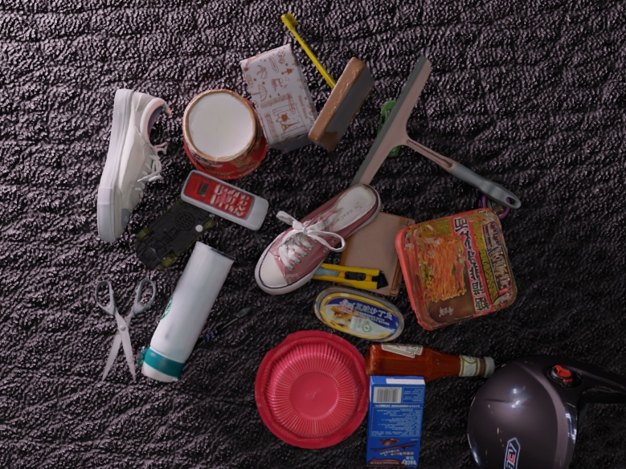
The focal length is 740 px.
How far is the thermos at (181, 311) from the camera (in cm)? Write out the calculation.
Edges: (216, 249), (154, 379)
Real size across the line of sight ~ 22.6 cm
Size in the image = sqrt((216 - 154)**2 + (379 - 249)**2) = 144 px
Depth = focal length * real size / size in the image = 740 * 22.6 / 144 = 116.1 cm
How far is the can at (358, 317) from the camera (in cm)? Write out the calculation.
Edges: (315, 299), (403, 328)
Real size across the line of sight ~ 14.9 cm
Size in the image = sqrt((403 - 315)**2 + (328 - 299)**2) = 93 px
Depth = focal length * real size / size in the image = 740 * 14.9 / 93 = 118.6 cm
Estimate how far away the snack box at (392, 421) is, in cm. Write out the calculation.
Edges: (397, 376), (393, 465)
Real size across the line of sight ~ 14.2 cm
Size in the image = sqrt((397 - 393)**2 + (465 - 376)**2) = 89 px
Depth = focal length * real size / size in the image = 740 * 14.2 / 89 = 118.1 cm
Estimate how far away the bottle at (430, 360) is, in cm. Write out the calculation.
Edges: (365, 356), (494, 371)
Real size across the line of sight ~ 20.8 cm
Size in the image = sqrt((494 - 365)**2 + (371 - 356)**2) = 130 px
Depth = focal length * real size / size in the image = 740 * 20.8 / 130 = 118.4 cm
